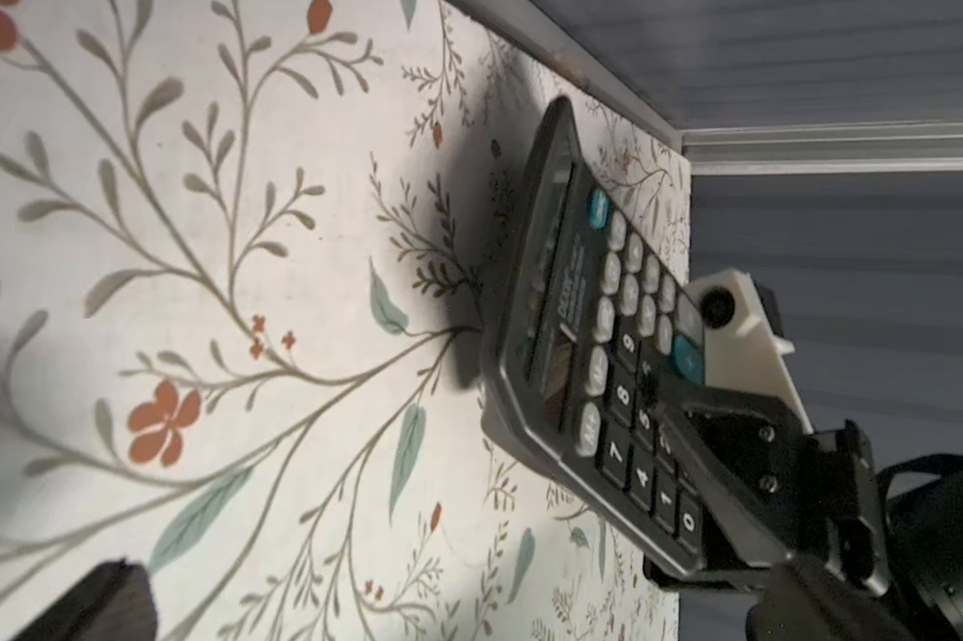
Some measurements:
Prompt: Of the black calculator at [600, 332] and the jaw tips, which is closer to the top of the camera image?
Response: The black calculator at [600, 332] is closer to the top edge than the jaw tips.

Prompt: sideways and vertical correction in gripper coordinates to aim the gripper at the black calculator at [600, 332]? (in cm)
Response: Move 5.3 cm right and 4.4 cm down.

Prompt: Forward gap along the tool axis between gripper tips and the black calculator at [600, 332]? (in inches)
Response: 4.8 in forward.

